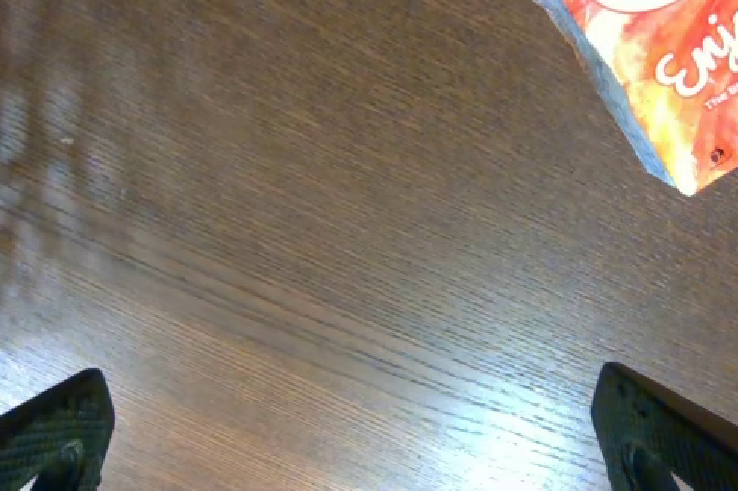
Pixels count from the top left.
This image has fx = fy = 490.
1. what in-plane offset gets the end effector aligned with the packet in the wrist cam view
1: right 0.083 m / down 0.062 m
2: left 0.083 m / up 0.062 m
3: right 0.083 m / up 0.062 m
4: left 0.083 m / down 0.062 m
3
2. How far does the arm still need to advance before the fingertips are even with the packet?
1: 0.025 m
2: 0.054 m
2
